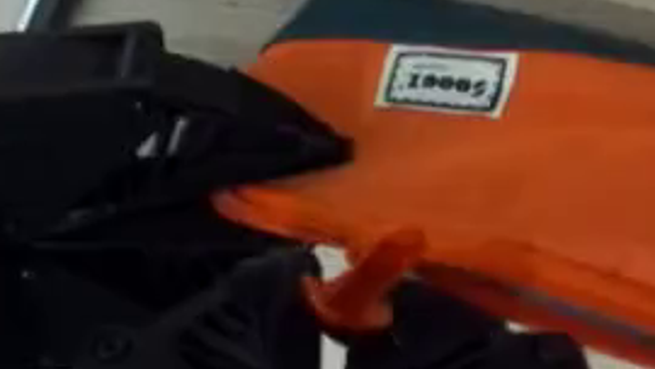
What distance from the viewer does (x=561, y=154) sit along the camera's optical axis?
22.4 cm

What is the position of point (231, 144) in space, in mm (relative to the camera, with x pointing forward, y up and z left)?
(221, 10, 24)

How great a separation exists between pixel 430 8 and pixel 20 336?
150 millimetres

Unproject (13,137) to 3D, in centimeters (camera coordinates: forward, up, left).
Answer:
(19.9, 1.1, 7.0)

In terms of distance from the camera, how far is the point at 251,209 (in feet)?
0.749

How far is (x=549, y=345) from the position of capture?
142 mm

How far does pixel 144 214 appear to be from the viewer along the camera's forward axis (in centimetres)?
22.7

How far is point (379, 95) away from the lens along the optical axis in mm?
251

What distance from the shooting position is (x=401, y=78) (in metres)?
0.252

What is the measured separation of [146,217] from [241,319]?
0.084 meters

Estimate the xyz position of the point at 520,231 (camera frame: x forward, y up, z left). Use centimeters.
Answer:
(20.7, -1.1, -4.5)

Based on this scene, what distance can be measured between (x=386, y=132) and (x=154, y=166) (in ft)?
0.212

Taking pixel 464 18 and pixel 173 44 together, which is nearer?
pixel 464 18

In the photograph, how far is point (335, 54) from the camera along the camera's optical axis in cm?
26.2

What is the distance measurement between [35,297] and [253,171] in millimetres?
63

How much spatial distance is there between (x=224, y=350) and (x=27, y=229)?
8.9 cm

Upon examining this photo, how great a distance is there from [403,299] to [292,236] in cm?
7.0

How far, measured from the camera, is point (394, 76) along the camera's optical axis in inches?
9.95

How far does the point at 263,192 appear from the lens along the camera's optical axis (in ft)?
0.747
